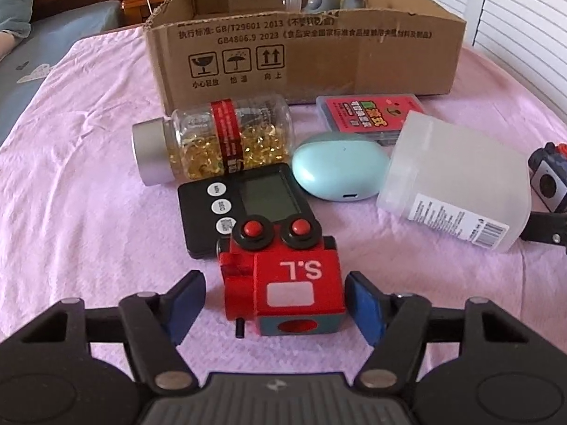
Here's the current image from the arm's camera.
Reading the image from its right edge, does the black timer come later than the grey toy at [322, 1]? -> Yes.
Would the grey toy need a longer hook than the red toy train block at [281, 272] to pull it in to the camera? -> Yes.
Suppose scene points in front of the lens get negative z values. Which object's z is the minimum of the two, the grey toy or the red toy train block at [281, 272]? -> The grey toy.
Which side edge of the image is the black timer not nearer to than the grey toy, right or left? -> Right.
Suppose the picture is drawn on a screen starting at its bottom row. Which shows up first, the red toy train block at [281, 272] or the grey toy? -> The red toy train block.
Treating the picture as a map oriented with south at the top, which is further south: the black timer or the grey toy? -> The grey toy.
